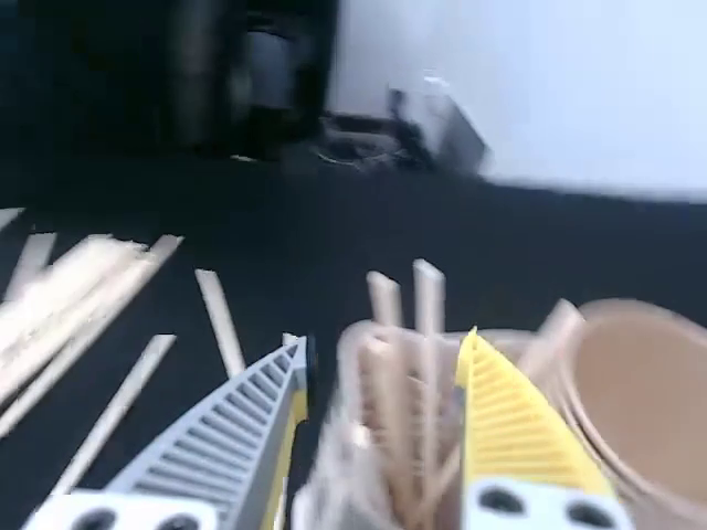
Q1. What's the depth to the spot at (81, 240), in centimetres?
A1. Approx. 45.3 cm

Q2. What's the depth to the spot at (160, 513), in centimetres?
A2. Approx. 7.1 cm

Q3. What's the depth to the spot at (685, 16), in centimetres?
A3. Approx. 71.4 cm

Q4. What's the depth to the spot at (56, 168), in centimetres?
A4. Approx. 52.9 cm

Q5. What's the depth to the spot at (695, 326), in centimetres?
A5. Approx. 48.6 cm

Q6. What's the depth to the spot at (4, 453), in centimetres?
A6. Approx. 29.7 cm

